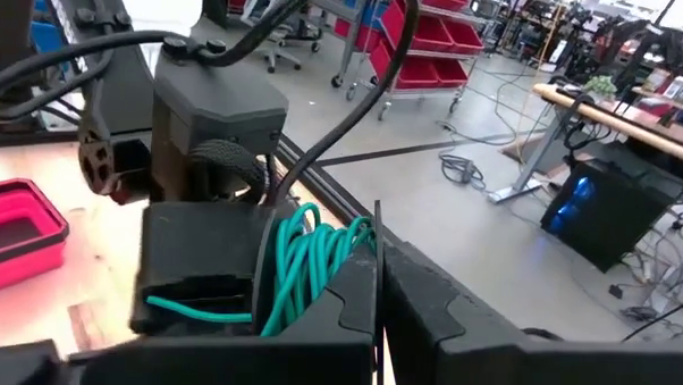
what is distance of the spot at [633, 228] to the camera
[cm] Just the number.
196.9

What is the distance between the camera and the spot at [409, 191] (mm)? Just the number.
2312

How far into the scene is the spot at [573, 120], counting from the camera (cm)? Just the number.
222.6

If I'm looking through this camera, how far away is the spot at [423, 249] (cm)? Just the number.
186.3

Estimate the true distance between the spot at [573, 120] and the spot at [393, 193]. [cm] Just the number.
119.1

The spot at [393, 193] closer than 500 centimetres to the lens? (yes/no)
Yes.

